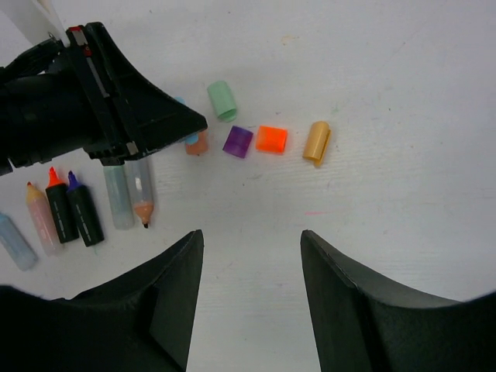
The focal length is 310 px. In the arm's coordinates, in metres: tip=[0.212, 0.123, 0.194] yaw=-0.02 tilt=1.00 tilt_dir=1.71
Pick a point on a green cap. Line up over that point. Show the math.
Green cap: pixel (222, 101)
Spot straight below the gripper: (295, 225)
Offset right in the picture ≈ -0.076 m
Offset up in the picture ≈ 0.138 m
Picture right, in the arm's axes = (cos(yaw), sin(yaw)) = (cos(-0.02), sin(-0.02)) = (1.000, -0.020)
Picture up, in the arm's axes = (-sin(yaw), cos(yaw)) = (0.020, 1.000)
Move = offset right · picture right + offset up · picture up = -0.076 · (1.000, -0.020) + 0.138 · (0.020, 1.000) = (-0.073, 0.140) m
New position = tip + move = (0.212, 0.123) + (-0.073, 0.140) = (0.139, 0.263) m
Length of the move = √((-0.073)² + 0.140²) = 0.158 m
Lined up before moving (within 0.02 m)? 0.158 ≥ 0.02, so no
